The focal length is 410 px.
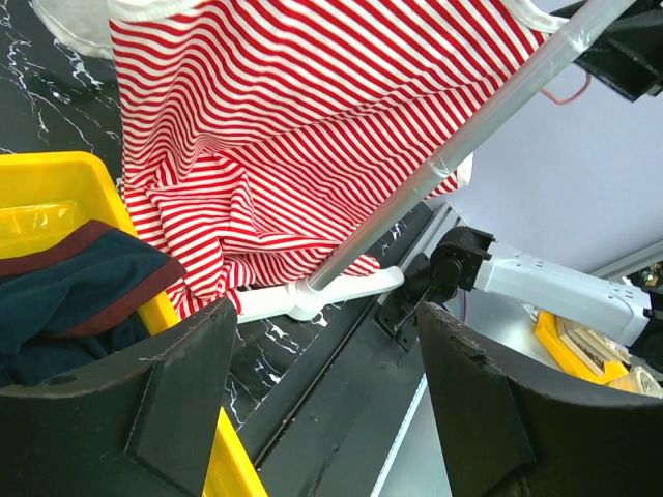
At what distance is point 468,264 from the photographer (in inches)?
21.02

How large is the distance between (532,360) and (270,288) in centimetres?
40.6

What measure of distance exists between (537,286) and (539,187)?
35.0 centimetres

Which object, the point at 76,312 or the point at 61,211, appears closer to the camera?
the point at 76,312

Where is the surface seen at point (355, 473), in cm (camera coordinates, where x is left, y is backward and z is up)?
(-2.5, -44.2, -24.4)

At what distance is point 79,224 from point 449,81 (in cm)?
37.3

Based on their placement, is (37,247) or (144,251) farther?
(37,247)

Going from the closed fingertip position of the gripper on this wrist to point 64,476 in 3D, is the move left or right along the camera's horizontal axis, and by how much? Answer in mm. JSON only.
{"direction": "left", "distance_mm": 36}

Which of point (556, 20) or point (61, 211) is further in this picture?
point (61, 211)

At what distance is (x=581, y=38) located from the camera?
0.822 feet

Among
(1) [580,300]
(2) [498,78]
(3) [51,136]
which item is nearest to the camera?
(2) [498,78]

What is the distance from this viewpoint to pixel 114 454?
6.5 centimetres

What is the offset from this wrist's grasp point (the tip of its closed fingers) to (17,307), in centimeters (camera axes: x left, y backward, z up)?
(19.0, -9.3, -1.4)

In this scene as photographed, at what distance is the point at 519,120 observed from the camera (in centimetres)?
73.7

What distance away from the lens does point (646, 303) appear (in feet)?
1.53

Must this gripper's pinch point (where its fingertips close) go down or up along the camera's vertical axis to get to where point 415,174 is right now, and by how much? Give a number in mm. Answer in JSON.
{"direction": "up", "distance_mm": 86}

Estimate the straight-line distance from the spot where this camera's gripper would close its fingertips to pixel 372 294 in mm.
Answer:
465

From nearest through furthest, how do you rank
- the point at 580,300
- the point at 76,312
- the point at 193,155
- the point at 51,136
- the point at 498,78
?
the point at 76,312
the point at 498,78
the point at 193,155
the point at 51,136
the point at 580,300

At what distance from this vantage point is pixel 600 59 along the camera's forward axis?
32.5cm

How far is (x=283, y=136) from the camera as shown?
366 mm

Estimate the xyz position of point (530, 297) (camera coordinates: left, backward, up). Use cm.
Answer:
(-25.3, -51.3, -5.8)

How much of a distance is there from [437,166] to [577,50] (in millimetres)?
120

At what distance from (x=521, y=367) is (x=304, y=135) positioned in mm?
317

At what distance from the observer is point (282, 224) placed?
0.42 meters

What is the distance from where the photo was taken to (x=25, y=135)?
0.42m

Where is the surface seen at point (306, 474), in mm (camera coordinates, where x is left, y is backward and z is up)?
(28, -410, -228)

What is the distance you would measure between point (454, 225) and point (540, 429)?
82.3cm
